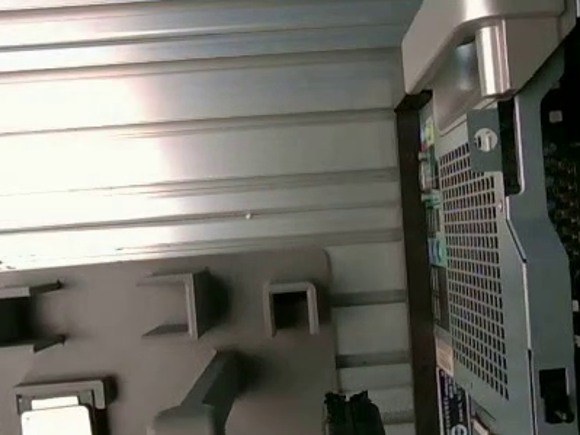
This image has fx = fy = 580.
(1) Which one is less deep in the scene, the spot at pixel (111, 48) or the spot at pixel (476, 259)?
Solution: The spot at pixel (476, 259).
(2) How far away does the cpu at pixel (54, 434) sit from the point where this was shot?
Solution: 35.2 centimetres.
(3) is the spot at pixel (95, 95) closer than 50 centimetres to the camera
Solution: Yes.
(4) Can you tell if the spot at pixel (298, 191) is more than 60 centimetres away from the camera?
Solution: No.
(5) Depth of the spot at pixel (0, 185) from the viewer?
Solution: 38.0 centimetres.
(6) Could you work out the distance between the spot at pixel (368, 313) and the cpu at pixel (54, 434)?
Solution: 20.7 centimetres.
